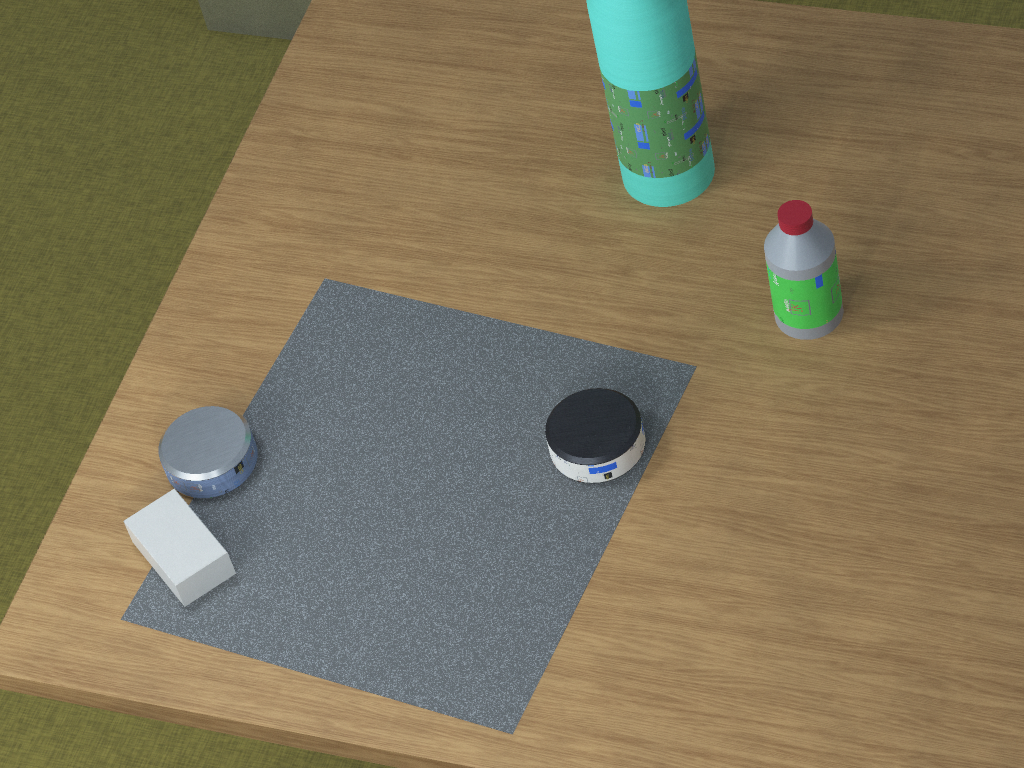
The range from the camera to the can near (595, 435) is 2.67 metres.
The spot at (121, 372) sits 4.08 metres from the camera.
The distance of the can near (595, 435) from the box near (179, 547) is about 0.37 metres.
